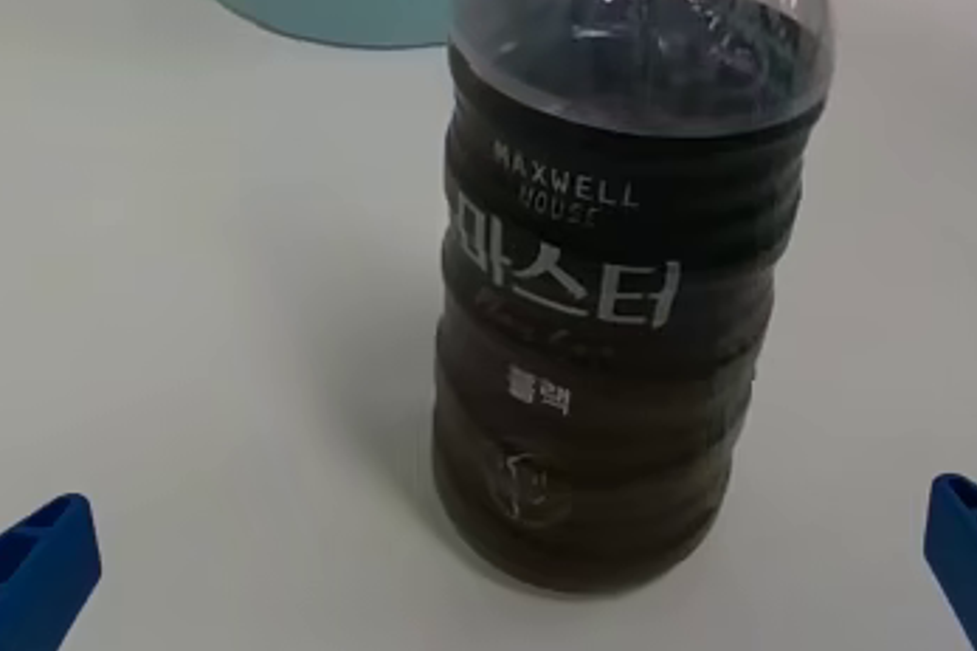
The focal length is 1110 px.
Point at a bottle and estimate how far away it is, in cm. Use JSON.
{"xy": [640, 77], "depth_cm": 17.5}
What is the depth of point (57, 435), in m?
0.271
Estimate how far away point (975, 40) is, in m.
0.501
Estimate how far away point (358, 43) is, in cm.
45.5
